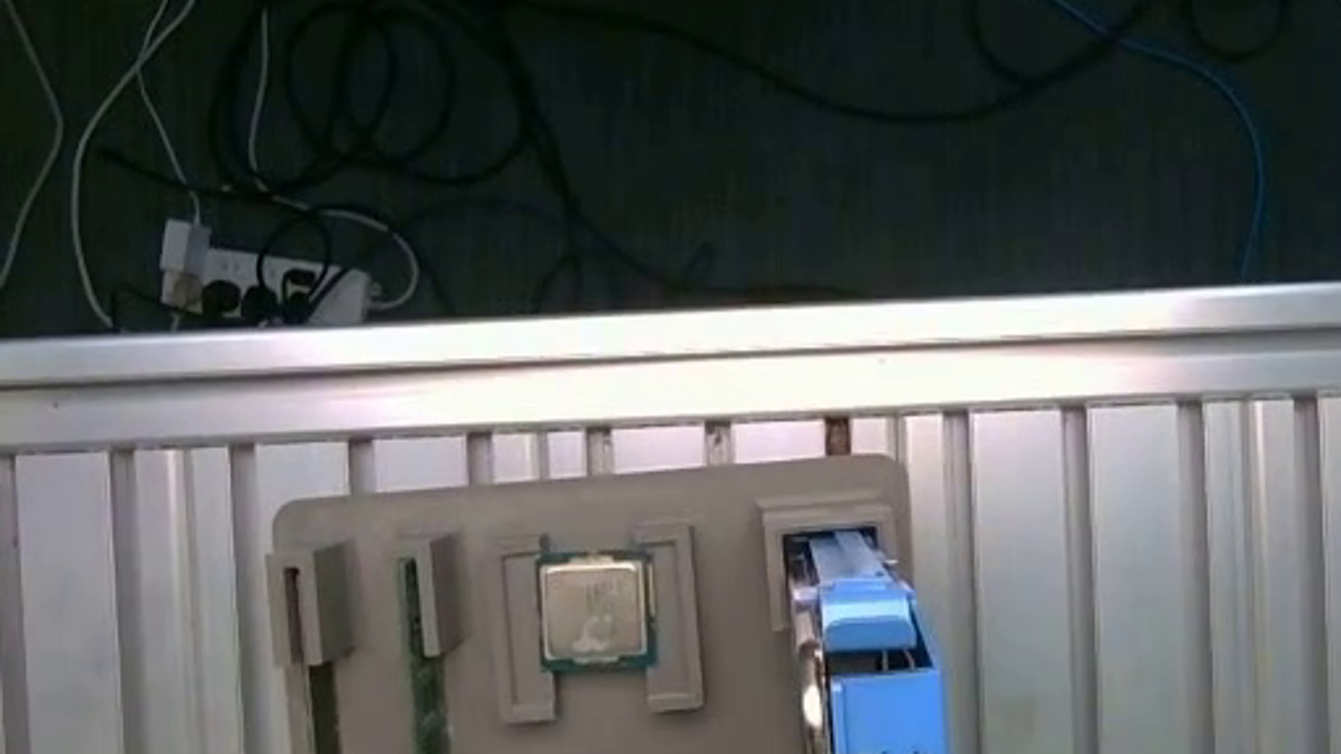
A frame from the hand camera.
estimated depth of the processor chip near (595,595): 32 centimeters
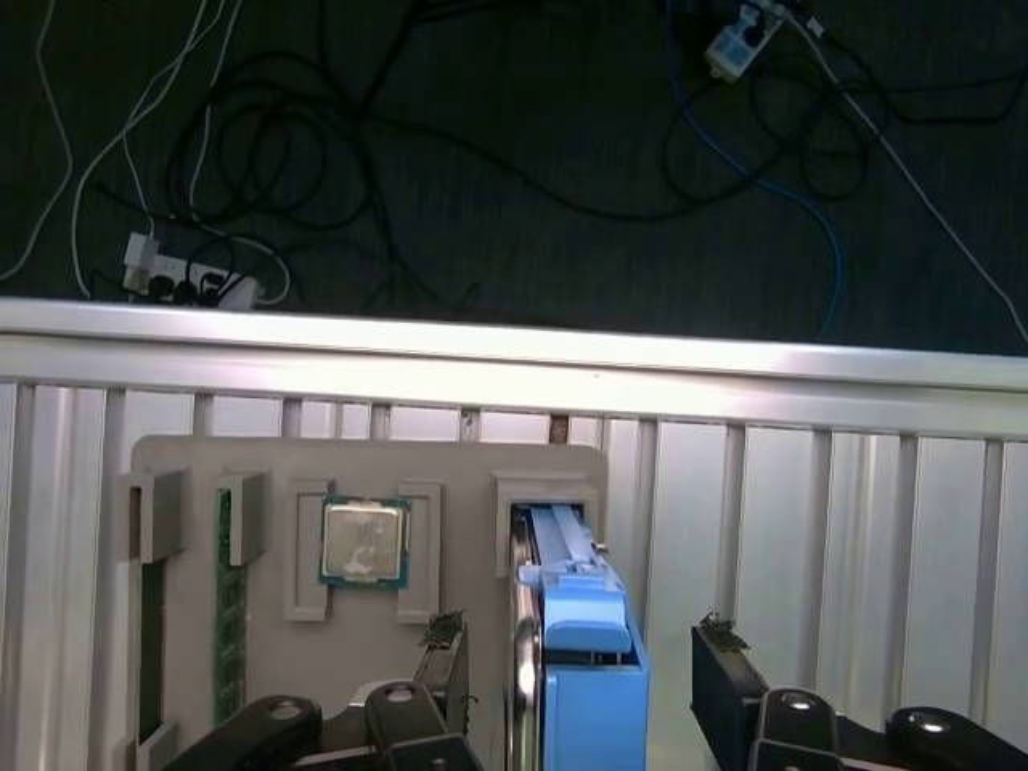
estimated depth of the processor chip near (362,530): 26 centimeters
